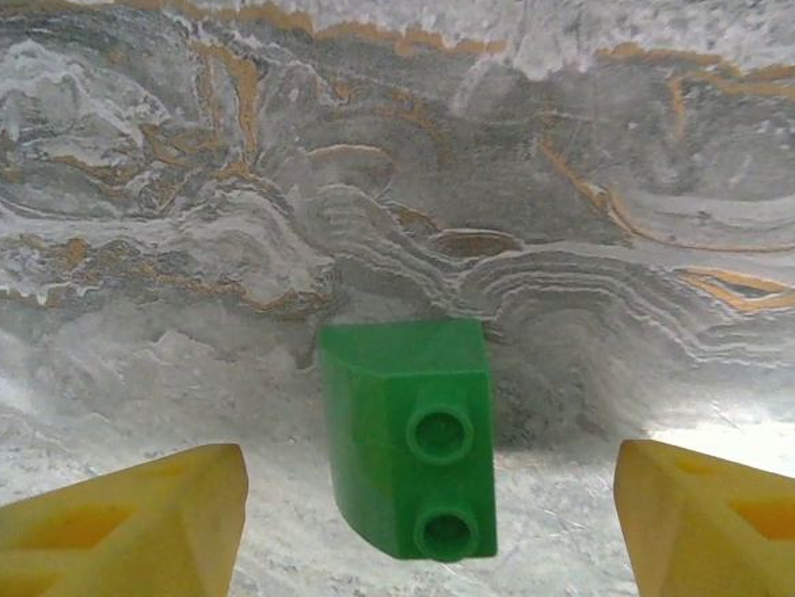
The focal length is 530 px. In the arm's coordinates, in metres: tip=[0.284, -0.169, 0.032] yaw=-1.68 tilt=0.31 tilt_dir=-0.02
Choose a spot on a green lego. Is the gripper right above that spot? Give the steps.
Green lego: at (406, 386)
Going straight down, the gripper lands at: (427, 472)
Gap right in the picture ≈ -0.002 m
Gap up in the picture ≈ 0.020 m
Picture right, in the arm's axes = (cos(yaw), sin(yaw)) = (cos(-1.68), sin(-1.68)) = (-0.109, -0.994)
Picture up, in the arm's axes = (-sin(yaw), cos(yaw)) = (0.994, -0.109)
Move = gap right × picture right + gap up × picture up = -0.002 × (-0.109, -0.994) + 0.020 × (0.994, -0.109) = (0.020, 0.000) m
Target = tip + move = (0.284, -0.169) + (0.020, 0.000) = (0.304, -0.169) m
Length of the move = √(0.020² + 0.000²) = 0.02000 m
Lined up (within 0.02 m)? 0.02000 ≥ 0.02, so no
